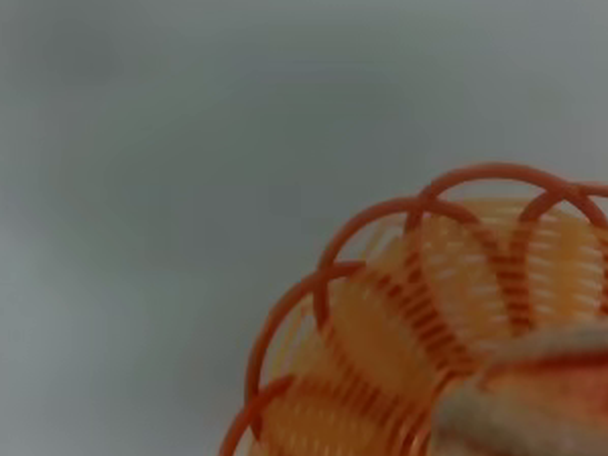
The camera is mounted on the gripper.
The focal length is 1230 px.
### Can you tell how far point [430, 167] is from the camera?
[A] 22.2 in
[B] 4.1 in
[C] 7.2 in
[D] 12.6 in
[D]

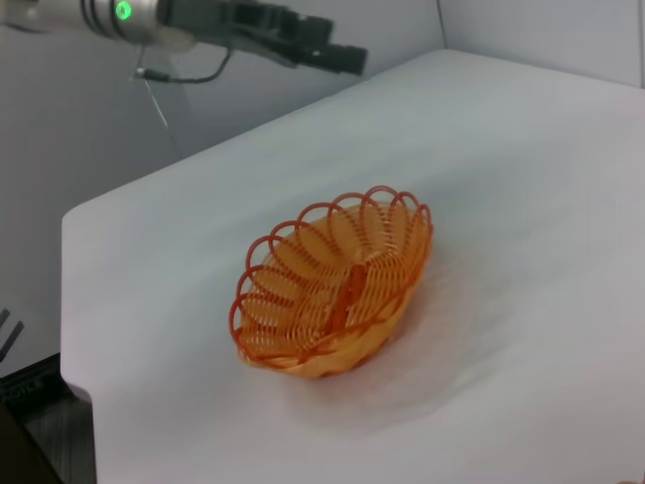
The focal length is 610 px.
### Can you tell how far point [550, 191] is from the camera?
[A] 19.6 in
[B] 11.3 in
[A]

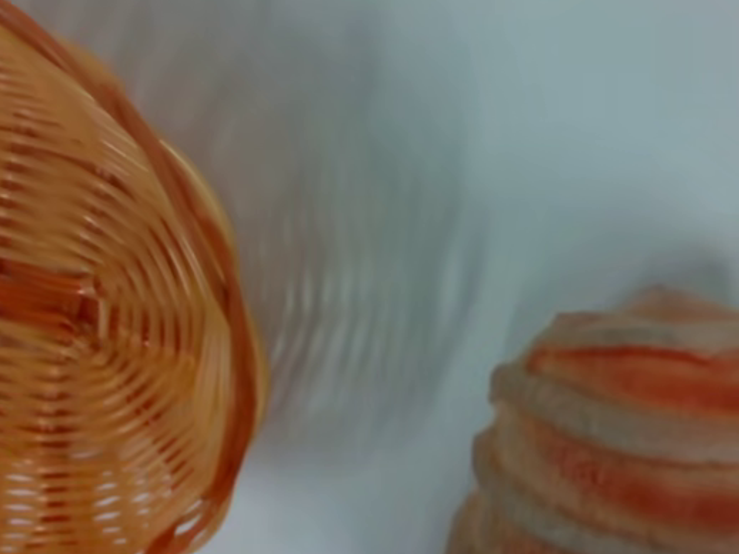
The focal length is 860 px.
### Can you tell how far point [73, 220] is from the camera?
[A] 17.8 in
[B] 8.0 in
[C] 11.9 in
[B]

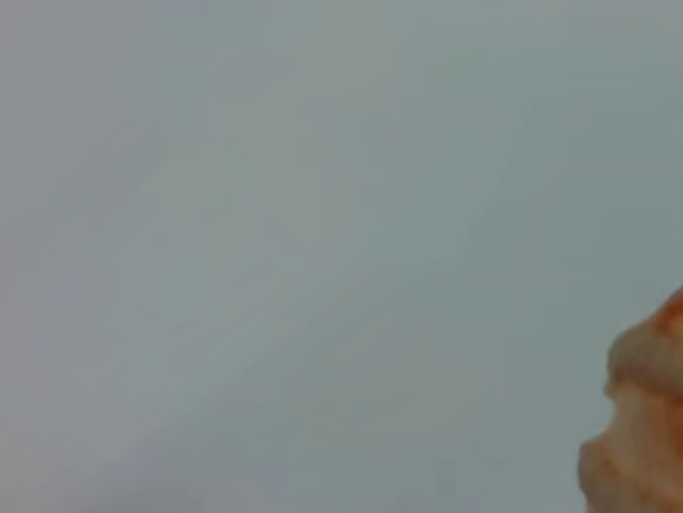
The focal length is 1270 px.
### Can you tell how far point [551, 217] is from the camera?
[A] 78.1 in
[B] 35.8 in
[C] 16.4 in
[C]

